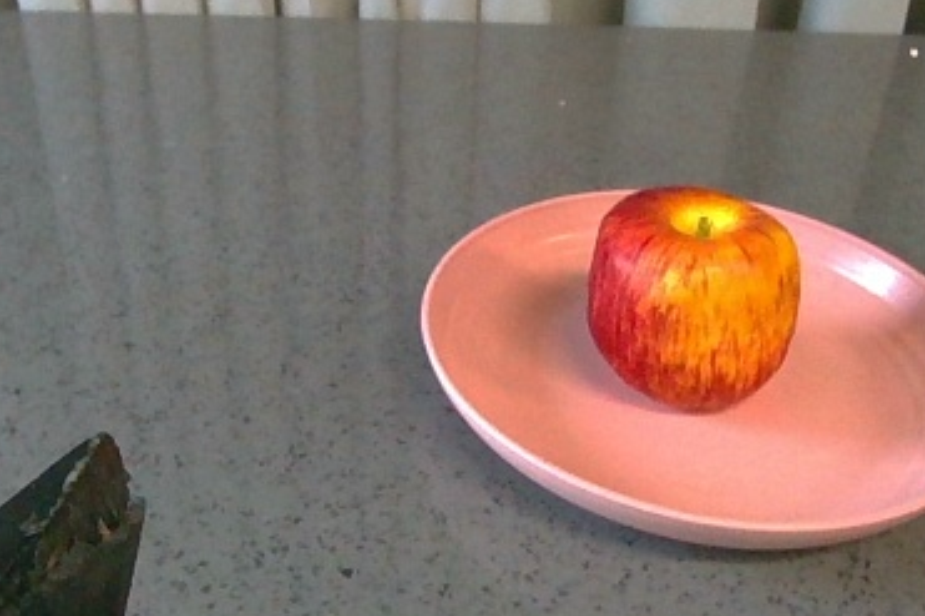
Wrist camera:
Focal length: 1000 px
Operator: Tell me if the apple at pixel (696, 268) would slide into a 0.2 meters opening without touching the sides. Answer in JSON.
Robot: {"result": true}
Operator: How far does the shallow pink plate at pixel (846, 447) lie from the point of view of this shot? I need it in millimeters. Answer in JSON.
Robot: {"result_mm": 325}
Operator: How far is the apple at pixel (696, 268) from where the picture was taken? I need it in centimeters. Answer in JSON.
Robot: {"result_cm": 30.8}
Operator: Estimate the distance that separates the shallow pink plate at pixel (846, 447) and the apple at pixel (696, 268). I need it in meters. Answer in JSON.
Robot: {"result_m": 0.082}
